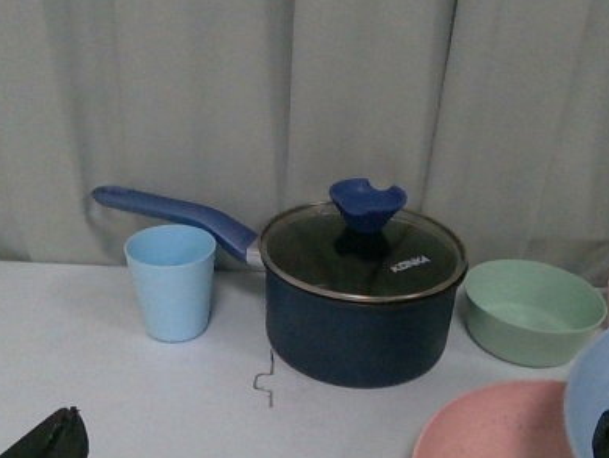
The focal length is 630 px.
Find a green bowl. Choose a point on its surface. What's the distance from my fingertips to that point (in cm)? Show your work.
Where the fingertips would meet: at (324, 414), depth ≈ 10.2 cm
Green bowl: at (531, 313), depth ≈ 59.0 cm
Ahead = object depth − fingertip depth = 59.0 − 10.2 = 48.8 cm
Right of the fingertips ≈ 23.9 cm
Down from the fingertips ≈ 0.8 cm
Straight-line distance = √(ahead² + right² + down²) = √(48.8² + 23.9² + 0.8²) = 54.3 cm
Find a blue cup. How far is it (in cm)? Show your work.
Pixel: (164, 297)
Opposite edges: (170, 225), (170, 341)
Size in pixels = 341 − 225 = 116 px
True size ≈ 10.2 cm
Distance = focal length × true size ÷ size in pixels = 630 × 10.2 ÷ 116 = 55.4 cm
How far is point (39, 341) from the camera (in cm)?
55.0
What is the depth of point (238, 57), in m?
0.51
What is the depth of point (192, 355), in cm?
53.8
